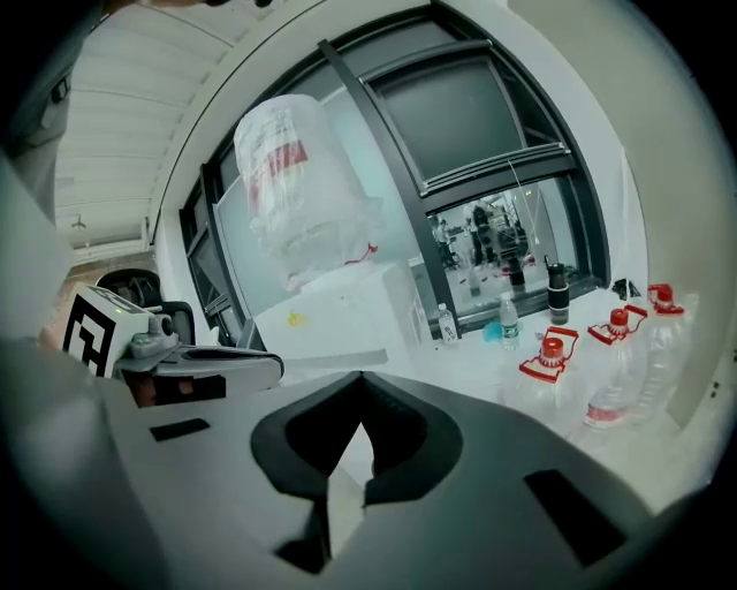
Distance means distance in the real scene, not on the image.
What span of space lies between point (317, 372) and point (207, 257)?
228.0 cm

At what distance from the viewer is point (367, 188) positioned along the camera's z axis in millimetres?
853

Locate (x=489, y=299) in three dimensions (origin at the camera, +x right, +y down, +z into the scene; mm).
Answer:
(725, 50, 886)

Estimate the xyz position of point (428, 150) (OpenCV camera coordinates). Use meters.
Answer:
(0.340, -0.754, 0.754)

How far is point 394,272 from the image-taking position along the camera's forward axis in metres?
0.279

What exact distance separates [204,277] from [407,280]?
2.561 meters

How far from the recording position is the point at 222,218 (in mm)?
1359

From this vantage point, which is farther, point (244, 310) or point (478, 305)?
point (244, 310)

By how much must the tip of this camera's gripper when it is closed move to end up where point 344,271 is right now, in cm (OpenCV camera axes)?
(-3.4, -9.1, 23.3)

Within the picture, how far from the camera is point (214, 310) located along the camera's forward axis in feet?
5.454

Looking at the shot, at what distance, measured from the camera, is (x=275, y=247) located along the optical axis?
317mm

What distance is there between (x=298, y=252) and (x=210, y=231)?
1.811 m

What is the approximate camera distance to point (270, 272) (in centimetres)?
125.3

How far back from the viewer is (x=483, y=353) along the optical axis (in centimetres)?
62.2

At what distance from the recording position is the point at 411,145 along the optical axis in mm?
772

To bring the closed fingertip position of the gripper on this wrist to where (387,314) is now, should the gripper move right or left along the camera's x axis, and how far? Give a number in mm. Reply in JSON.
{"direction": "right", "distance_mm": 34}

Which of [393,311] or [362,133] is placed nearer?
[393,311]

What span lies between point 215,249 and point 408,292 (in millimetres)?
1870

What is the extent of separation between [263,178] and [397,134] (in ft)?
2.438

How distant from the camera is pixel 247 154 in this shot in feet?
0.902

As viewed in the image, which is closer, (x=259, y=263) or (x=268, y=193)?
(x=268, y=193)

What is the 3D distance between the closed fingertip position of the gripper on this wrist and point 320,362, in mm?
199

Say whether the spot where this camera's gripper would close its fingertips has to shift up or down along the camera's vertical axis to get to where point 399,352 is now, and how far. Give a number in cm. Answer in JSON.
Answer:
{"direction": "down", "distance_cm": 3.0}

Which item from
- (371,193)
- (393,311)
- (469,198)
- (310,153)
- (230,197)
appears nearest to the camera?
(393,311)

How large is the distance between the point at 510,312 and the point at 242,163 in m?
0.905

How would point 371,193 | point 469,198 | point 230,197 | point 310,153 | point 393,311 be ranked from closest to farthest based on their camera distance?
point 393,311, point 310,153, point 469,198, point 371,193, point 230,197

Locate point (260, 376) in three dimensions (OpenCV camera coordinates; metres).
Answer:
(-0.081, 0.067, 0.115)
